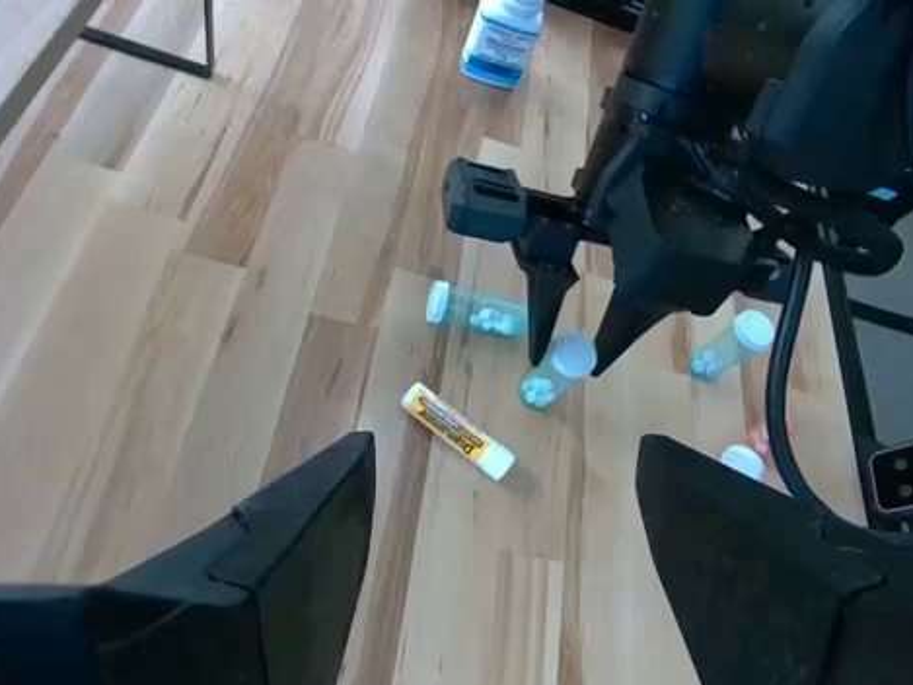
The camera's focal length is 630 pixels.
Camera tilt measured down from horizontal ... 59°
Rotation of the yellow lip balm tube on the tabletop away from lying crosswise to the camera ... 35°
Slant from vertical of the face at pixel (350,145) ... 90°
